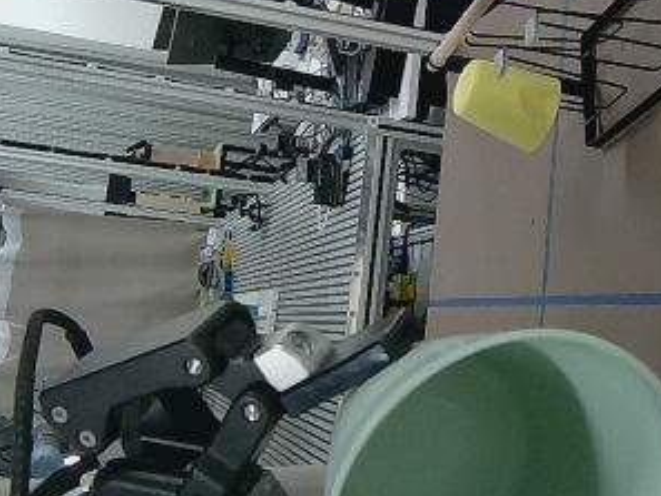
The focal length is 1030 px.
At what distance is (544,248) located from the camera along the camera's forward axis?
1120 mm

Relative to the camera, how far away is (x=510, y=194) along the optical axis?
1.23 meters

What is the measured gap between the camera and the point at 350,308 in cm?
209.7

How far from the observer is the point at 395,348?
259 millimetres

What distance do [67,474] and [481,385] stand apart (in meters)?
0.14

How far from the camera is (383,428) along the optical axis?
28.3 centimetres

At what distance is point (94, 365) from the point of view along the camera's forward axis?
29.4 centimetres

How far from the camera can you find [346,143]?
2276 mm

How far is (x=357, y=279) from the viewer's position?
6.843ft

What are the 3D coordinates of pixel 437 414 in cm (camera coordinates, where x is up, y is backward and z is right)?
(-4.5, -28.3, 2.9)

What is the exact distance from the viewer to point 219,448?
0.28 meters

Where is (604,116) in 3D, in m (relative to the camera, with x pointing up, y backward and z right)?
(0.131, -1.003, 0.273)

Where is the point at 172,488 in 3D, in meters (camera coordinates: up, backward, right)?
(-0.067, -0.298, -0.044)
